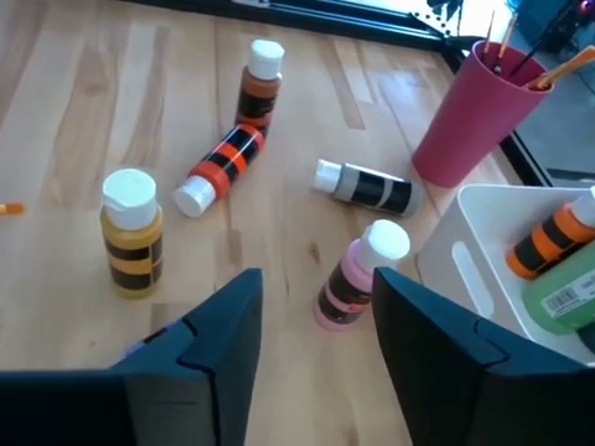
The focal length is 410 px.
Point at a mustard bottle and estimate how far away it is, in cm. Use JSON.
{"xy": [132, 218], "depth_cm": 21.3}
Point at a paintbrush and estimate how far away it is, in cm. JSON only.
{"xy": [10, 208], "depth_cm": 29.4}
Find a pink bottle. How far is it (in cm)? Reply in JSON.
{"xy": [379, 249], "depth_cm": 22.6}
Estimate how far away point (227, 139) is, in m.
0.35
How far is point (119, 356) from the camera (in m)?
0.25
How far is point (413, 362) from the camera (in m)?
0.09
